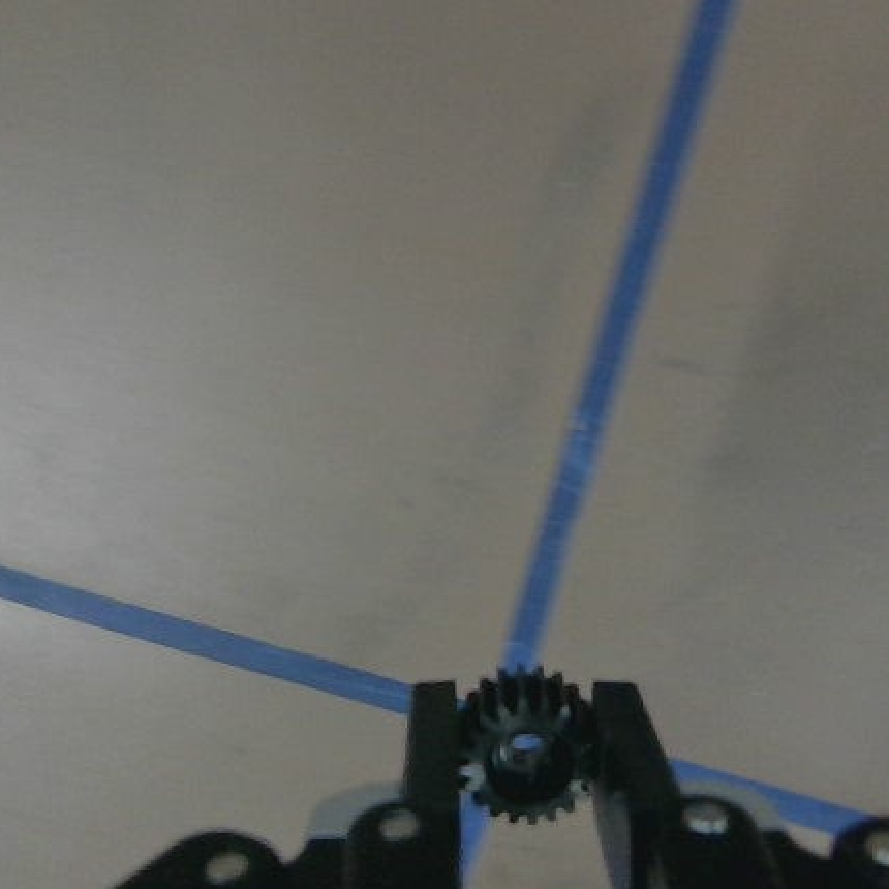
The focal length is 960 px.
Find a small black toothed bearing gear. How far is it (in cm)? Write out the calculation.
Pixel: (528, 739)
Edge pixels: (524, 673), (530, 822)
Apparent size = √((530 - 524)² + (822 - 673)²) = 149 px
Real size ≈ 2.2 cm
Distance = focal length · real size / apparent size = 960 · 2.2 / 149 = 14.2 cm
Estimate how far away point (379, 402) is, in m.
0.273
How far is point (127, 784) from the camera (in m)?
0.296
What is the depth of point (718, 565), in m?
0.281
